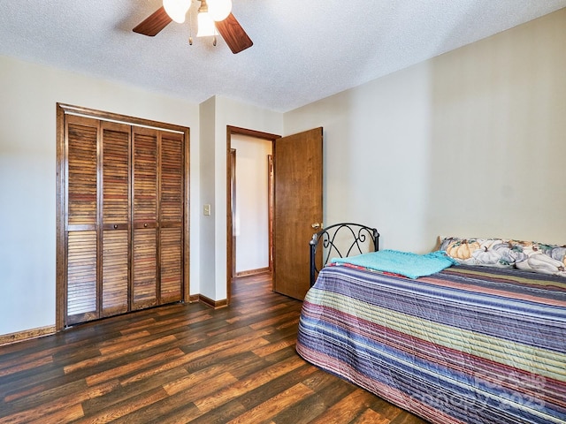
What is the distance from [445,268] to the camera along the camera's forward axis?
2.08m

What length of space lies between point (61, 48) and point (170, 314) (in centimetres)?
264

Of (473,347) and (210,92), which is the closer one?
(473,347)

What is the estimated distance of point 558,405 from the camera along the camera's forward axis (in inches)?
46.6

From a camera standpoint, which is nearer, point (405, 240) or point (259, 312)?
point (405, 240)

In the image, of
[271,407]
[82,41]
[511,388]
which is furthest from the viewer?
[82,41]

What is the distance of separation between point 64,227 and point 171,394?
6.50ft

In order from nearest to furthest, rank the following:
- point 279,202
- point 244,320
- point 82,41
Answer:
point 82,41 → point 244,320 → point 279,202

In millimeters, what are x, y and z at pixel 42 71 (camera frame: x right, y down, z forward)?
(-2200, -1287, 2668)

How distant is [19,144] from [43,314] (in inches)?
61.0

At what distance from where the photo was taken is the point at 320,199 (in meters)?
3.38

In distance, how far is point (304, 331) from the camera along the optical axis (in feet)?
7.22

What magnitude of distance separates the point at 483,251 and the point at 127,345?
290 centimetres

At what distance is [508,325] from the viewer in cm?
133

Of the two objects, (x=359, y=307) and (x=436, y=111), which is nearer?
(x=359, y=307)

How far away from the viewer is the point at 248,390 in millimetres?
1830

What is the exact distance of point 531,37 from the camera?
6.73 ft

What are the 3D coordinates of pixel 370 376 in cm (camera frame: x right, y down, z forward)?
(54, 102, 181)

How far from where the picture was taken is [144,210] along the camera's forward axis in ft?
10.8

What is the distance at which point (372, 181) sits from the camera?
9.80ft

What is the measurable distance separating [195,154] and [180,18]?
7.18 feet

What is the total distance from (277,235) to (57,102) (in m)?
2.74

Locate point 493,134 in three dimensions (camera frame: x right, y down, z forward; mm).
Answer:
(1587, -585, 2209)
